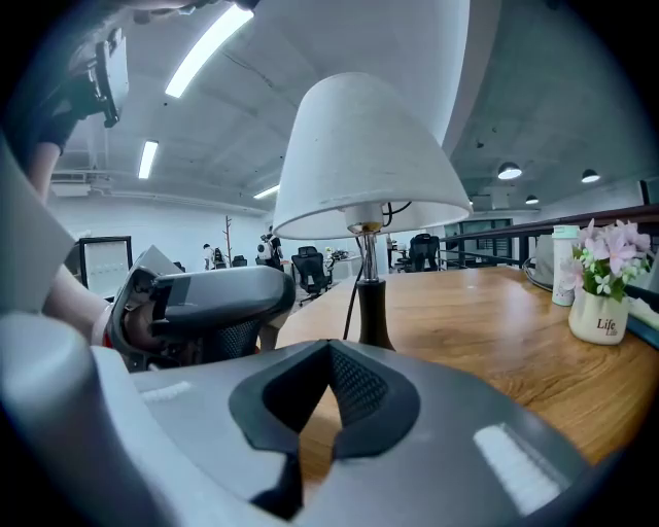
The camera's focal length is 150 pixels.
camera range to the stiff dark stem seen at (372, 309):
172mm
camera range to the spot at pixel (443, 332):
244mm
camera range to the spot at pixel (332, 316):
418mm
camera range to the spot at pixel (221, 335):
81mm
